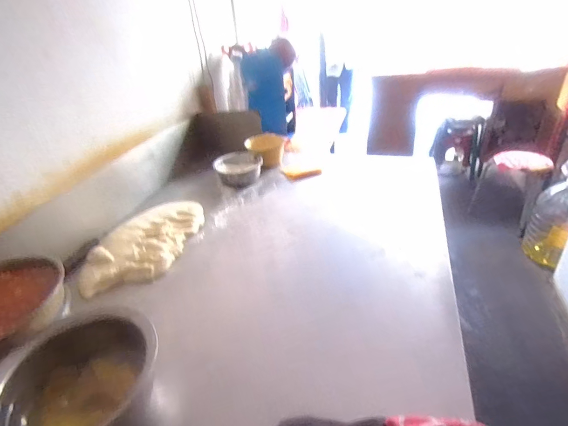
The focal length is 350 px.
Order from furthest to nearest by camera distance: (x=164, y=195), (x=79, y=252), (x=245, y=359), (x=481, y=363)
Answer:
(x=481, y=363) > (x=164, y=195) > (x=79, y=252) > (x=245, y=359)

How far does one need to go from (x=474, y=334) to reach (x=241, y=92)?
156.1cm

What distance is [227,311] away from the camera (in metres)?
0.796

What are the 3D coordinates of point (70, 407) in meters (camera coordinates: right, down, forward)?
(-0.360, 0.328, 0.578)

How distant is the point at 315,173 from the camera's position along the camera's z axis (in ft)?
4.528

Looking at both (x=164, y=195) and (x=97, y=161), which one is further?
(x=164, y=195)

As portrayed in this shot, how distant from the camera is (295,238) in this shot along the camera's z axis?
39.08 inches

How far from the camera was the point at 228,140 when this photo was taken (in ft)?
5.344

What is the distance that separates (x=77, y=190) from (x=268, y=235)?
1.946 ft

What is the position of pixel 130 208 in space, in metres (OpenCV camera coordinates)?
(-0.555, -0.017, 1.243)

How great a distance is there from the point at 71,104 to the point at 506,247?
2.215m

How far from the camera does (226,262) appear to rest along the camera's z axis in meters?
0.923

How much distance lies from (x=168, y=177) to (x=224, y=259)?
25.26 inches

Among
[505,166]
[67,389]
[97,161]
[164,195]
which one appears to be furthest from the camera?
[505,166]

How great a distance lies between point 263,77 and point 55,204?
1085 millimetres

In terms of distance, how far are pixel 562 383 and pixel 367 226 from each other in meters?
1.189

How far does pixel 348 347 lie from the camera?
70.3cm

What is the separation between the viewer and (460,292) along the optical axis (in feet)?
6.080

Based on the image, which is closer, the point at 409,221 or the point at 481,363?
the point at 409,221

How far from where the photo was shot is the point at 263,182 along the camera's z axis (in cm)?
131.8

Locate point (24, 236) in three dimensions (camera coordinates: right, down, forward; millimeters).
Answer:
(-658, 60, 866)

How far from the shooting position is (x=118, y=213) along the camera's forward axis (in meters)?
1.192
